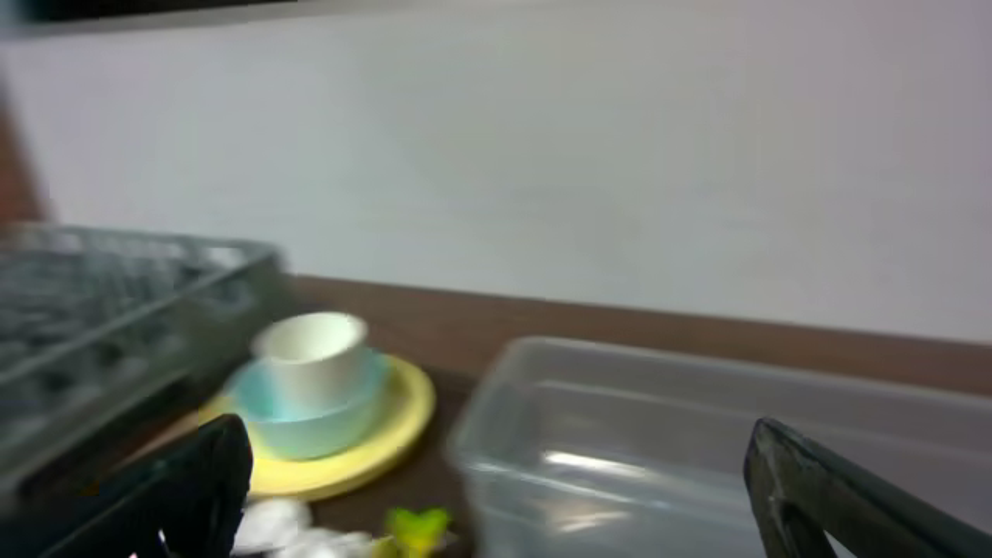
Advance the TCP 3.9 inches along its approach direction: would it remain short of the bowl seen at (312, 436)? Reply YES or NO.
YES
Compute the lateral displacement of the bowl from the center of the fingertips. Tell me briefly.
Maybe 5.2 inches to the left.
